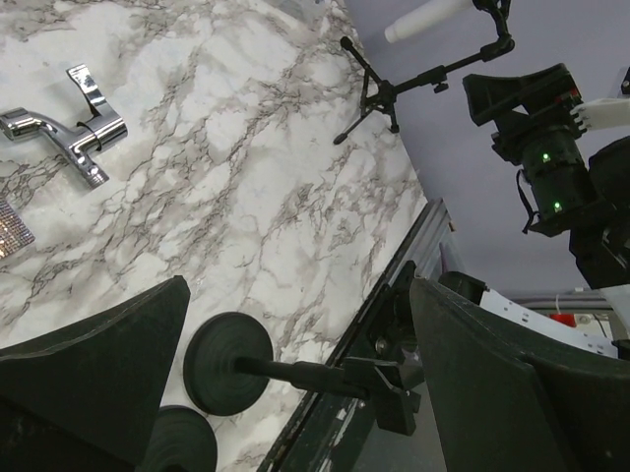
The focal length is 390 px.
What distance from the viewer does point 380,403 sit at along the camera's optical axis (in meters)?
0.28

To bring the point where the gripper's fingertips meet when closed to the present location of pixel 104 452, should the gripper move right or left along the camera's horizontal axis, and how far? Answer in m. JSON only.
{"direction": "left", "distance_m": 0.044}

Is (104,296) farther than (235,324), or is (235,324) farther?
(235,324)

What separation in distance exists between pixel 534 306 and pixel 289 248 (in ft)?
2.12

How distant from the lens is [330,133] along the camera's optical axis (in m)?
0.61

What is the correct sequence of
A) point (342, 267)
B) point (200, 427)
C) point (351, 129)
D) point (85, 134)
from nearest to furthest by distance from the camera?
point (85, 134)
point (200, 427)
point (342, 267)
point (351, 129)

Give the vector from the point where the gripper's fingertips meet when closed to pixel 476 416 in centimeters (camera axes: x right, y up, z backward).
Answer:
(4.4, -2.3, 5.9)

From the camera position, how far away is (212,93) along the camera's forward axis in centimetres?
44.9

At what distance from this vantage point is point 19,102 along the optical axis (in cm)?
30.9

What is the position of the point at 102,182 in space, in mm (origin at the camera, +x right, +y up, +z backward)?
(-186, 51, -332)

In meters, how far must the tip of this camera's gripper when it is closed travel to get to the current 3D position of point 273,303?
0.34

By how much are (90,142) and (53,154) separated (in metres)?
0.03

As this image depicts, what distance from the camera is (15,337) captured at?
0.29m

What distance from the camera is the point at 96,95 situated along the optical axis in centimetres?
32.9

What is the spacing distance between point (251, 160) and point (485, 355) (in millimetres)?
434

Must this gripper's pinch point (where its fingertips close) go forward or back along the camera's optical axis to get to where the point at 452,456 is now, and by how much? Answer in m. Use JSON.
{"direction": "back", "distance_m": 0.043}

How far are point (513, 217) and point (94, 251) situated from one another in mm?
773

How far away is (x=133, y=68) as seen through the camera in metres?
0.38

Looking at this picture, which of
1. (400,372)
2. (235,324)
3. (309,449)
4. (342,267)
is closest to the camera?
(400,372)

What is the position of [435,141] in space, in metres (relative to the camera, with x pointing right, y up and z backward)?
(0.242, 0.204, -0.789)

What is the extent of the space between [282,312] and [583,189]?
14.31 inches

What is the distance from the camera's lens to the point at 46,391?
0.233ft

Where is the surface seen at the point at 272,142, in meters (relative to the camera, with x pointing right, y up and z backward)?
(-0.060, 0.131, -0.513)

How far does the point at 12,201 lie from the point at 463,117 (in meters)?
0.71

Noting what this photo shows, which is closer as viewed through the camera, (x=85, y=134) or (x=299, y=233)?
(x=85, y=134)

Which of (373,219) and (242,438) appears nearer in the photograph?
(242,438)

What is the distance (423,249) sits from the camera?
0.79 metres
